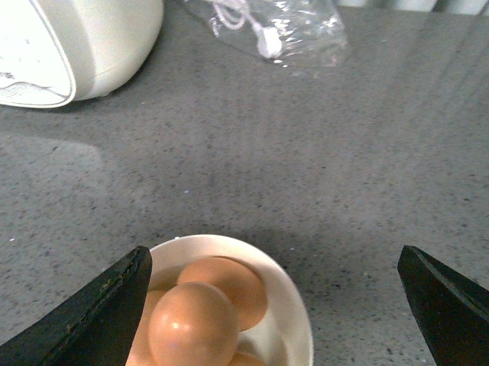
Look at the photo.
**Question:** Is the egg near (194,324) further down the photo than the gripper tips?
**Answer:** Yes.

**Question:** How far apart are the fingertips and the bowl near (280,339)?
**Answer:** Distance is 104 mm.

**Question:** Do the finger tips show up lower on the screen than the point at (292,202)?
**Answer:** Yes.

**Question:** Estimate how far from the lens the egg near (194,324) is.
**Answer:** That's 128 mm.

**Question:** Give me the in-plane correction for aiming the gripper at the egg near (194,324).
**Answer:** 29 mm left and 45 mm down, then it's aligned.

